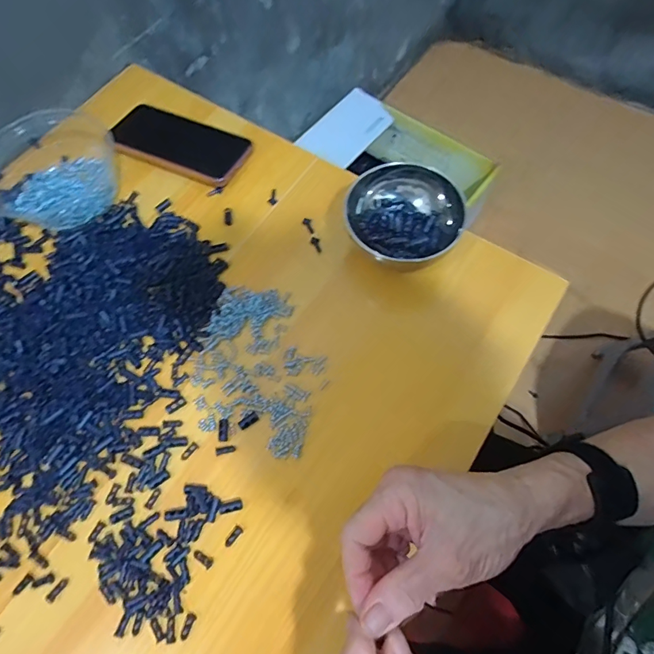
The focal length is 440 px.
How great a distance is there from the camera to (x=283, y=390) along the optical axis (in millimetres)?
389

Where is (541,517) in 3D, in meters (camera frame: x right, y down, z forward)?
(0.123, 0.109, 0.248)

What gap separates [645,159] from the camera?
110.6 cm

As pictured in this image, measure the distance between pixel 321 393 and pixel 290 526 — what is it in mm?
111

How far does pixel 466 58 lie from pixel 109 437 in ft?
4.48

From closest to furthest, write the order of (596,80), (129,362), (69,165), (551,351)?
(129,362)
(69,165)
(551,351)
(596,80)

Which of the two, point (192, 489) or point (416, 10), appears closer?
point (192, 489)

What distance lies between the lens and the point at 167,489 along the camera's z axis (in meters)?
0.36

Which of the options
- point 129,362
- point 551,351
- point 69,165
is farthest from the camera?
point 551,351

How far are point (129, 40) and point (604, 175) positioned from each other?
1.16m

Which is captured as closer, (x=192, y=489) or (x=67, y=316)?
(x=192, y=489)

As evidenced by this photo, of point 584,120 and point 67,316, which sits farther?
point 584,120

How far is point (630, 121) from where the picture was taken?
1113 mm

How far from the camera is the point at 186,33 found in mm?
627

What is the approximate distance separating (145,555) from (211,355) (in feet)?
0.55

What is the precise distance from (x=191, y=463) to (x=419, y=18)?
4.399 ft

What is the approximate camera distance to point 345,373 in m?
0.40

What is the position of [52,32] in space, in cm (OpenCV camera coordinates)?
(-31.0, -33.2, 49.4)

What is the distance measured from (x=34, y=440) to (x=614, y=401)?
3.070 ft

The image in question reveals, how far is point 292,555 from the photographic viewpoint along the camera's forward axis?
342 millimetres

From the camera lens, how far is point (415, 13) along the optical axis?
117.7 centimetres

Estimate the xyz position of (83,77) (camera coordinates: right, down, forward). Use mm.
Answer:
(-299, -307, 539)

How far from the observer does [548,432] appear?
0.84 meters
